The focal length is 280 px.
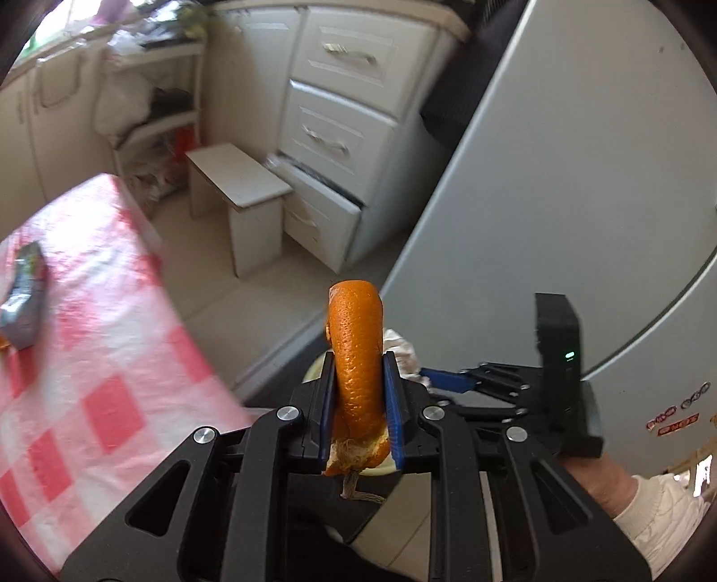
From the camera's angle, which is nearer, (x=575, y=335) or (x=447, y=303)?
(x=575, y=335)

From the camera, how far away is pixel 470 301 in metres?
0.405

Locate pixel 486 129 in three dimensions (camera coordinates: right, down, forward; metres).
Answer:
(0.161, -0.198, 0.270)

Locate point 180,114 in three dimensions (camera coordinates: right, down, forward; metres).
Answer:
(-0.626, -0.626, 0.682)

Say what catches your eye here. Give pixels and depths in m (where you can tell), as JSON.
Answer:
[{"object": "grey fridge door", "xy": [559, 201], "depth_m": 0.257}, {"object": "small white stool", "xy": [244, 197], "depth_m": 0.598}, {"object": "pink checked table", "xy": [103, 358]}, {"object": "crumpled foil wrapper", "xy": [24, 300]}, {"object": "tiled floor before white drawers", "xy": [299, 277], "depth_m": 0.805}]

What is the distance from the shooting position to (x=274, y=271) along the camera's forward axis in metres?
0.797

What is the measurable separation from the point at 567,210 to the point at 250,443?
37.5 cm

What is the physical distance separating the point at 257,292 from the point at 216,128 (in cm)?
66.0

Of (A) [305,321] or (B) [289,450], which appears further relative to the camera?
(A) [305,321]

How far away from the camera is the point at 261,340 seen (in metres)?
0.654

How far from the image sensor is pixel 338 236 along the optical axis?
26.70 inches

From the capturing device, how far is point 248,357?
0.618 meters

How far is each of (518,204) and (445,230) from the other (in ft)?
0.376

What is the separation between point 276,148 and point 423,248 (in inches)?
21.62

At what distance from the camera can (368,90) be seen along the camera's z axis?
0.445m

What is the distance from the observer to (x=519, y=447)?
0.056m

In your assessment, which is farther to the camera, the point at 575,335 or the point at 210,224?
the point at 210,224

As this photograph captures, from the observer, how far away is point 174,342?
19.7cm
